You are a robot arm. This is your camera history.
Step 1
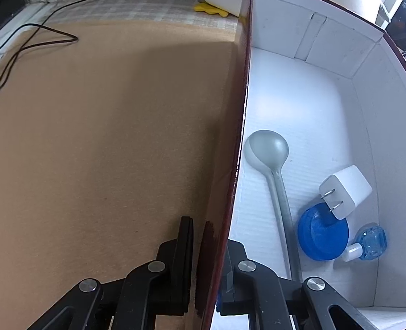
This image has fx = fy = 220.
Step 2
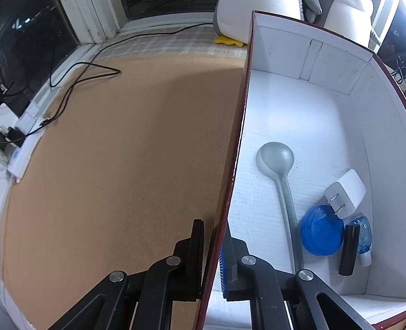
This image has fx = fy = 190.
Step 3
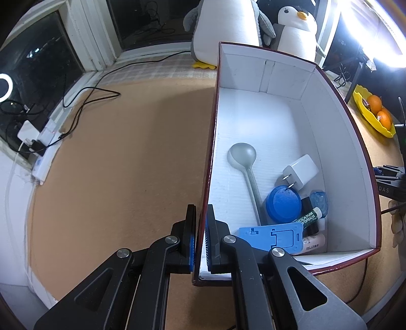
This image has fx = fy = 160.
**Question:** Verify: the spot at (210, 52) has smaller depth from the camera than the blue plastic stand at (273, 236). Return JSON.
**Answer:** {"value": false}

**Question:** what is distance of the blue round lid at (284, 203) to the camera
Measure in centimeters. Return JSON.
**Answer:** {"value_cm": 16.7}

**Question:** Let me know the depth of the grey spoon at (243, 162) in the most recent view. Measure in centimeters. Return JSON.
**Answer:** {"value_cm": 20.9}

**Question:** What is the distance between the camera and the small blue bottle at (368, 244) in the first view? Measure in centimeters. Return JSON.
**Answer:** {"value_cm": 15.3}

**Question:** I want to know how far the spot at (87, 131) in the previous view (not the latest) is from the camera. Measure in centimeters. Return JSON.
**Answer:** {"value_cm": 23.4}

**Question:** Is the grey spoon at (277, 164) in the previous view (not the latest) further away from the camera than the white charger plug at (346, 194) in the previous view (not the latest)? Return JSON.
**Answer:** {"value": true}

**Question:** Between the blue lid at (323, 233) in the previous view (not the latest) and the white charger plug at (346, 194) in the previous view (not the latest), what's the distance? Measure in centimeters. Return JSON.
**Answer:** {"value_cm": 4.3}

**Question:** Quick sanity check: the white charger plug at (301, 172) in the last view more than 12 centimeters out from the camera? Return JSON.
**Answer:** {"value": true}

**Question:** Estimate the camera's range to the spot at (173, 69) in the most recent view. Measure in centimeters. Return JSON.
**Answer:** {"value_cm": 33.5}

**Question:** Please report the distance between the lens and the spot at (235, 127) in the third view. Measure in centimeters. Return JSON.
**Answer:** {"value_cm": 23.8}

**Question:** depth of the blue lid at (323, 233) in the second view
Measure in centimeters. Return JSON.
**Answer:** {"value_cm": 13.4}

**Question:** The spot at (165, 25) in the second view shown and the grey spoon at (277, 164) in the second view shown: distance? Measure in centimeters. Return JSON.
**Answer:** {"value_cm": 45.3}

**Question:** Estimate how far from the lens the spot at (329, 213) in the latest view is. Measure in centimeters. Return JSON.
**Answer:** {"value_cm": 16.3}

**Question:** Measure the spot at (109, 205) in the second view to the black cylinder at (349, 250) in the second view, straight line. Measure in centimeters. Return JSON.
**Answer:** {"value_cm": 25.5}

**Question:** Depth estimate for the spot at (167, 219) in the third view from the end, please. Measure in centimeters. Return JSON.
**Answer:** {"value_cm": 16.5}

